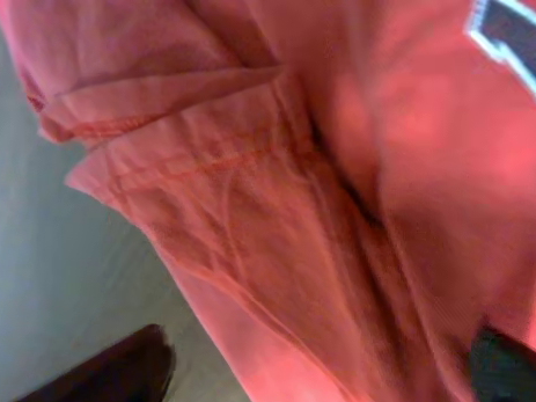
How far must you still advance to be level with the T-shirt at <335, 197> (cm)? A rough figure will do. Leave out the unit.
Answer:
4
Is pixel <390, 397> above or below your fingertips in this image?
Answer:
below
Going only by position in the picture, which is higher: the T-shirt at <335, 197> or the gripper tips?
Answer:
the T-shirt at <335, 197>
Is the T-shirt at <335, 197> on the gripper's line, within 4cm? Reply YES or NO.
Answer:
YES
